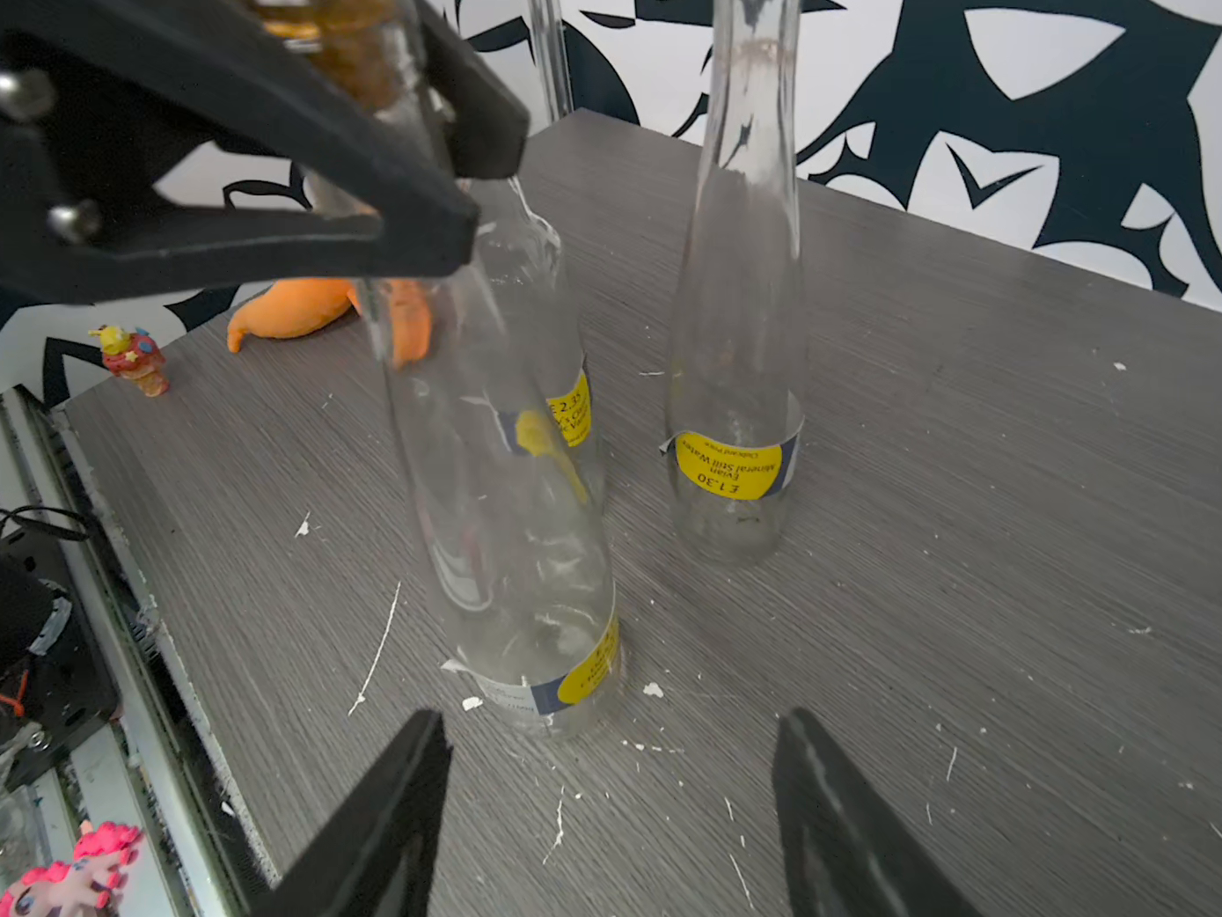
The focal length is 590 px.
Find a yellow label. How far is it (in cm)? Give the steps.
Pixel: (589, 674)
Edge pixels: (566, 703), (619, 633)
Size in pixels = sqrt((619 - 566)^2 + (703 - 633)^2) = 88 px
Real size: about 3.6 cm
Depth = focal length * real size / size in pixels = 590 * 3.6 / 88 = 24.1 cm
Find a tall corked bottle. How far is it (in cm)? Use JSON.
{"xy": [735, 330], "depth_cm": 24.5}
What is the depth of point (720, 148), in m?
0.21
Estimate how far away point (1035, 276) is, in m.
0.51
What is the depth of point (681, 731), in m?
0.31
